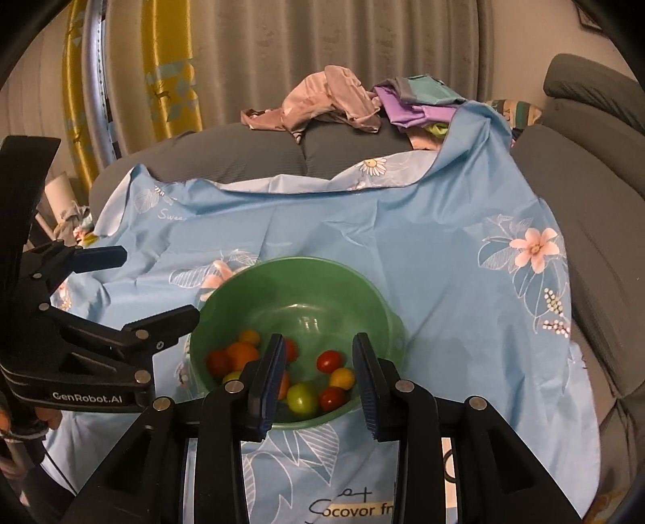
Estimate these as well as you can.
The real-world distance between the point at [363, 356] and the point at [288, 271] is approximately 226 mm.
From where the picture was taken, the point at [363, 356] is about 101 mm away.
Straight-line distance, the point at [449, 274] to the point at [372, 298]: 219 mm.
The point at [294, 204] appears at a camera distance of 571 mm.
